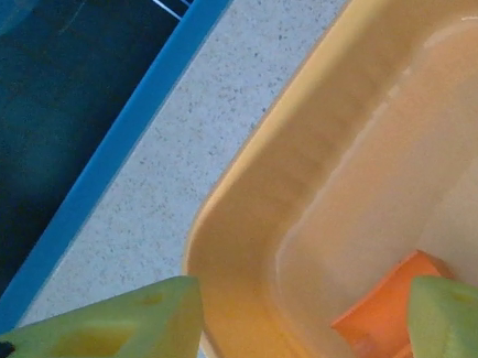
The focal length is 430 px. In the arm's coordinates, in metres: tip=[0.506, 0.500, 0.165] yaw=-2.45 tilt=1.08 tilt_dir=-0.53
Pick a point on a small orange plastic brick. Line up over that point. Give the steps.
Small orange plastic brick: at (373, 325)
Spot straight below the gripper: (471, 340)
Gap right in the image ~ -0.038 m
Gap up in the image ~ 0.008 m
Image right, in the arm's axes = (cos(yaw), sin(yaw)) = (cos(-2.45), sin(-2.45)) = (-0.770, -0.638)
Image up, in the arm's axes = (-sin(yaw), cos(yaw)) = (0.638, -0.770)
Move = gap right * image right + gap up * image up = -0.038 * (-0.770, -0.638) + 0.008 * (0.638, -0.770) = (0.034, 0.018) m
Target = tip + move = (0.506, 0.500) + (0.034, 0.018) = (0.540, 0.518) m
Length of the move = sqrt(0.034**2 + 0.018**2) = 0.038 m
Lined up before moving (within 0.02 m)? 0.038 >= 0.02, so no
